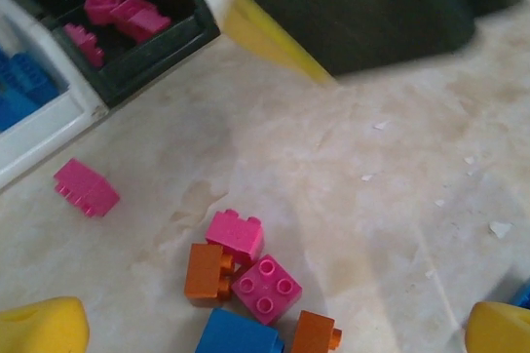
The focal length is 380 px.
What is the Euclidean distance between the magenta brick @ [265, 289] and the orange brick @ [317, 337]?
~4.3 centimetres
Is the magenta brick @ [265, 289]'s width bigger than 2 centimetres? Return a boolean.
true
